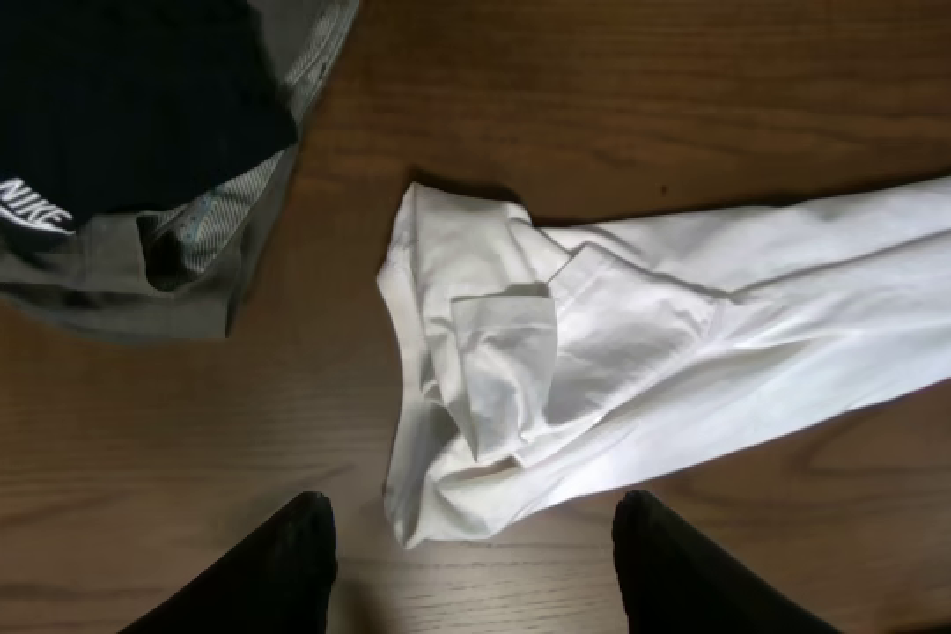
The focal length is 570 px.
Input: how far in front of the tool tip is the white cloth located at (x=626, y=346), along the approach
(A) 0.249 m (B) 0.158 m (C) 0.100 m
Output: A
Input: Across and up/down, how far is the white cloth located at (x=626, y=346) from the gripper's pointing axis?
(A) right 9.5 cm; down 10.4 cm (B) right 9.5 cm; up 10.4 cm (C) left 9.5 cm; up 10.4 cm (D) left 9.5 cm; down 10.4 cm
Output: A
